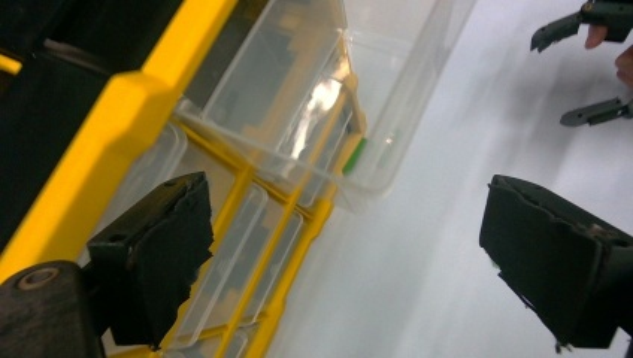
Prompt: What's the camera depth reading for the surface at column 73, row 230? Roughly is fine.
Response: I'd say 11cm.

Prompt: What is the distance between the camera and the surface at column 599, row 151? Roughly is fine.
Response: Maybe 36cm.

Prompt: Between the surface at column 339, row 249 and the surface at column 78, row 69, which is further from where the shot was taken?
Response: My answer is the surface at column 339, row 249.

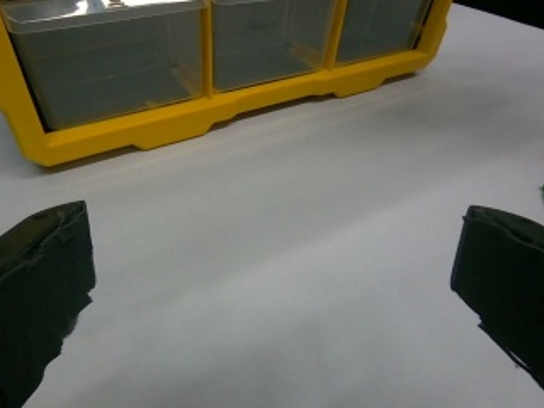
Prompt: What's the camera depth reading for the surface at column 463, row 150? Roughly is fine.
Response: I'd say 31cm.

Prompt: What is the distance between the camera and the surface at column 267, row 262? Roughly is fine.
Response: Maybe 20cm.

Prompt: Between the surface at column 493, row 48 and the surface at column 279, row 19, which is further from where the shot was taken?
Response: My answer is the surface at column 493, row 48.

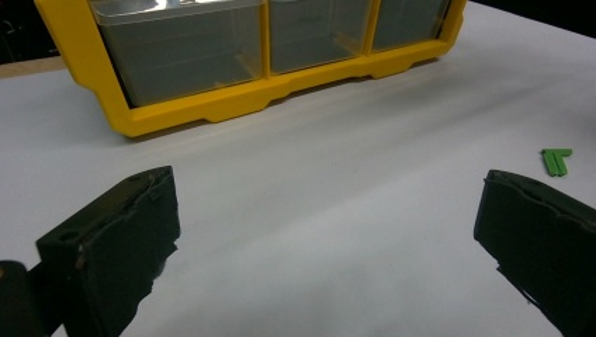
Prompt: What's the camera depth reading for the surface at column 385, row 148? Roughly is fine.
Response: I'd say 25cm.

Prompt: What is the distance between the camera and the surface at column 315, row 318? Roughly is fine.
Response: Maybe 15cm.

Prompt: Between the surface at column 429, row 226 and the surface at column 572, row 106, which is further from where the shot was taken?
Response: My answer is the surface at column 572, row 106.

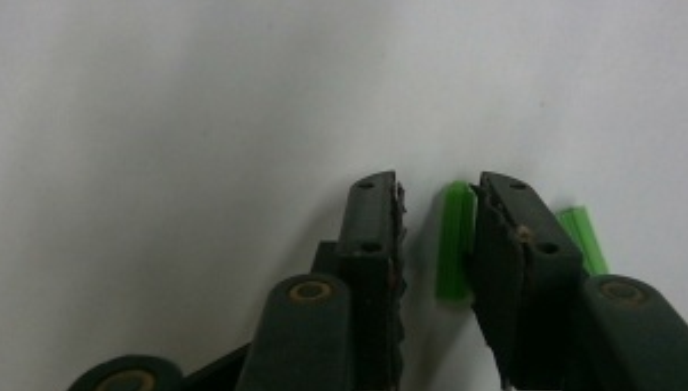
Prompt: What's the camera depth reading for the surface at column 49, row 172? Roughly is fine.
Response: I'd say 11cm.

Prompt: What is the distance between the camera and the surface at column 334, row 323? Roughly is fine.
Response: Maybe 6cm.

Prompt: Between the surface at column 117, row 211 and the surface at column 531, row 252, which is further from where the shot was taken?
Response: My answer is the surface at column 117, row 211.

